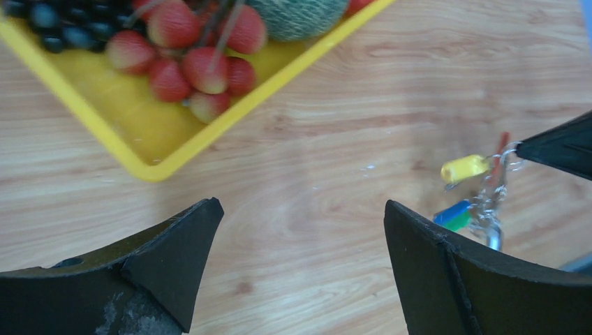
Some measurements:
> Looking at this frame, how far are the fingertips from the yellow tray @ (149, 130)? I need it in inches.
The separation between the fingertips and the yellow tray @ (149, 130) measures 7.7 inches.
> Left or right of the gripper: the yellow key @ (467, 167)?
The side of the gripper that the yellow key @ (467, 167) is on is the right.
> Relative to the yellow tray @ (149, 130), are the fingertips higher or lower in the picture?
In the picture, the fingertips appear lower than the yellow tray @ (149, 130).
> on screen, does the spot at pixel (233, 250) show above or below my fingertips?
The spot at pixel (233, 250) appears below the fingertips in the photo.
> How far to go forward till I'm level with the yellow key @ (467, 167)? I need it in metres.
The fingertips would draw even with the yellow key @ (467, 167) after a forward move of 0.119 metres.
